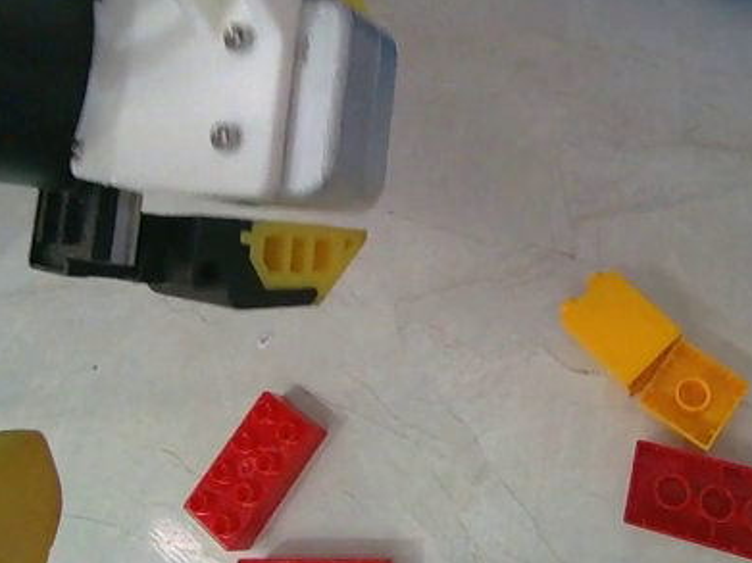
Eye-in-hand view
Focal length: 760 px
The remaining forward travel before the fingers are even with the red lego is 5.2 inches.
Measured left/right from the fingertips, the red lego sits 4.3 inches to the right.
